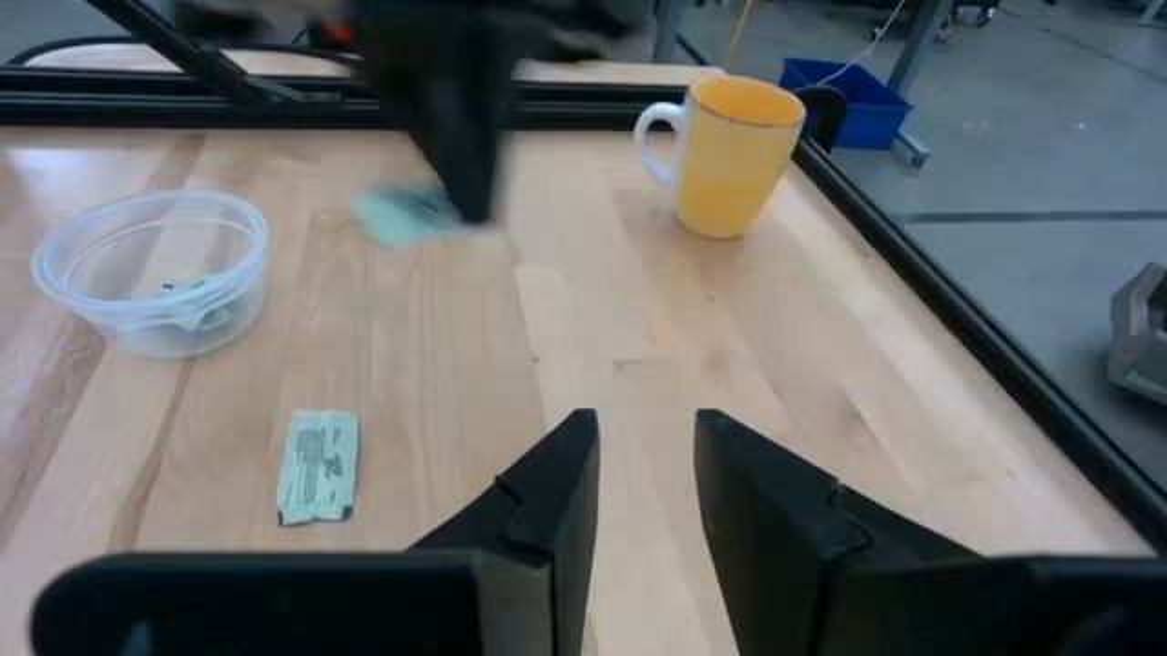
the orange-yellow mug located at (735, 121) vs the pale green packet located at (321, 440) nearer - The pale green packet.
the orange-yellow mug located at (735, 121) width, estimated - 11.0 centimetres.
the pale green packet located at (321, 440) width (real) - 3.5 centimetres.
the pale green packet located at (321, 440) / the orange-yellow mug located at (735, 121) distance - 31.4 centimetres.
